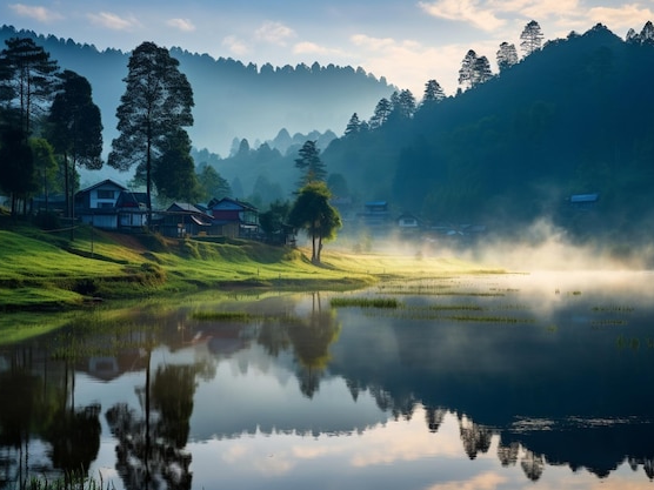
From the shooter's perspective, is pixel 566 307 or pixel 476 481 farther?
pixel 566 307

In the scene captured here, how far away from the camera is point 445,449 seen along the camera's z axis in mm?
24991

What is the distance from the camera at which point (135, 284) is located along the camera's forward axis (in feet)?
251

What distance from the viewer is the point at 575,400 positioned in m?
31.3

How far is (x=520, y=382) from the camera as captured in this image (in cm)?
3471

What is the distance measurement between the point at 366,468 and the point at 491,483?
3787 millimetres

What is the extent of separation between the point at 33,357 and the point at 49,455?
17.0 metres

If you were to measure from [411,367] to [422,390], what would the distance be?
17.6ft

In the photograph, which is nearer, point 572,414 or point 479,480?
point 479,480

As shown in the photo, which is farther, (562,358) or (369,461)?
(562,358)

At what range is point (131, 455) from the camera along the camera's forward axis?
77.5ft

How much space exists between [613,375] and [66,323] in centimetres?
3633

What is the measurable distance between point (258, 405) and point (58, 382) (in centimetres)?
944

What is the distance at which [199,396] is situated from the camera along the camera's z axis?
31.8m

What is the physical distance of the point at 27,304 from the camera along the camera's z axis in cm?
6030

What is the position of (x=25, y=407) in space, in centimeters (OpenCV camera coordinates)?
(-1163, 626, 2866)

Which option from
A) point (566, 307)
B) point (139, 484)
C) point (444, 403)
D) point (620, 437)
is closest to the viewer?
point (139, 484)

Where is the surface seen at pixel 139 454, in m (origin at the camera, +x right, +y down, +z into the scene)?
(-5.99, 6.69, 23.77)

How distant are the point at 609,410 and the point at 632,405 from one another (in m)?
1.37

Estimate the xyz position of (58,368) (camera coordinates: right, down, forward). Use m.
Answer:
(-13.08, 6.01, 36.19)

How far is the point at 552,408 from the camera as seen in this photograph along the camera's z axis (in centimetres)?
2995

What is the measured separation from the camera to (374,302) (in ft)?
235

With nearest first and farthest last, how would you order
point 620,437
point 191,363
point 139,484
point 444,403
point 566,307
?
point 139,484, point 620,437, point 444,403, point 191,363, point 566,307
